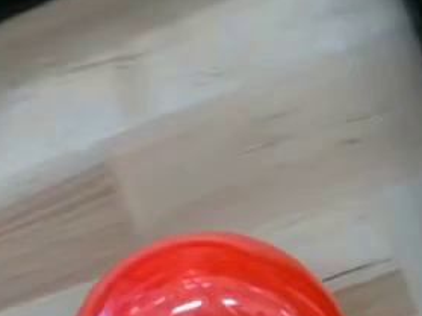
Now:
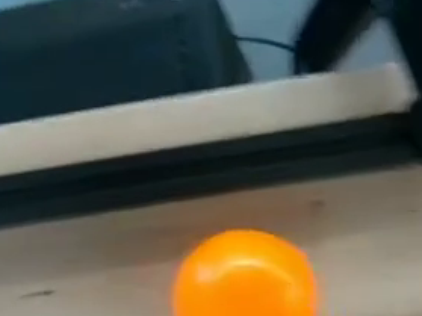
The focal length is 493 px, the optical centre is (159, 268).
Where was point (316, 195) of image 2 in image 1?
out of view
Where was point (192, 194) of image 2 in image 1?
out of view
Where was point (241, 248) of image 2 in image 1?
out of view
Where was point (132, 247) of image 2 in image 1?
out of view
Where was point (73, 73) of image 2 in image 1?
out of view
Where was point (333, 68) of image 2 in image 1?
out of view
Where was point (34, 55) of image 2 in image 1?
out of view
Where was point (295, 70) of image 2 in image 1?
out of view
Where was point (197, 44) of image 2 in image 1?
out of view
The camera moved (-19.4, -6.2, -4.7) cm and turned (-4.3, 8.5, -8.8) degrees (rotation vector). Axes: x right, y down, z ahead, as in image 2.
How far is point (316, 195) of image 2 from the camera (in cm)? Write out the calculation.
Match in image 1: out of view, so can't triangulate
Depth: about 20.7 cm
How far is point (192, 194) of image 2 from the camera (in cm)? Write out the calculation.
Match in image 1: out of view, so can't triangulate
Depth: about 20.4 cm
